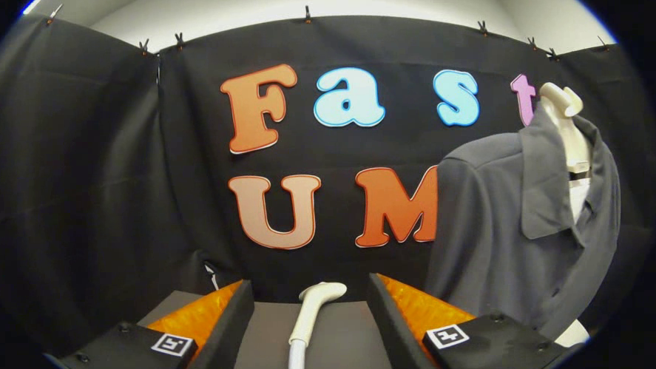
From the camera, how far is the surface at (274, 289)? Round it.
97cm.
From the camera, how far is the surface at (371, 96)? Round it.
82cm.
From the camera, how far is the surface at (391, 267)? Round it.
90cm.
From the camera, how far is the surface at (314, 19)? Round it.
77cm.
